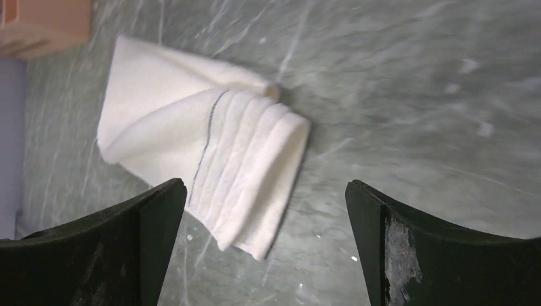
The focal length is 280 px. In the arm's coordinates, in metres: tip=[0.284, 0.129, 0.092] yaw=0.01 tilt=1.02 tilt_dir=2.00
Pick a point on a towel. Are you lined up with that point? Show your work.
Towel: pixel (198, 125)
Spot straight below the gripper: (328, 177)
Offset right in the picture ≈ -0.114 m
Offset up in the picture ≈ 0.045 m
Picture right, in the arm's axes = (cos(yaw), sin(yaw)) = (cos(0.01), sin(0.01)) = (1.000, 0.010)
Picture up, in the arm's axes = (-sin(yaw), cos(yaw)) = (-0.010, 1.000)
Move = offset right * picture right + offset up * picture up = -0.114 * (1.000, 0.010) + 0.045 * (-0.010, 1.000) = (-0.114, 0.044) m
Target = tip + move = (0.284, 0.129) + (-0.114, 0.044) = (0.170, 0.173) m
Length of the move = sqrt((-0.114)^2 + 0.044^2) = 0.122 m
Lined up (within 0.02 m)? 0.122 >= 0.02, so no
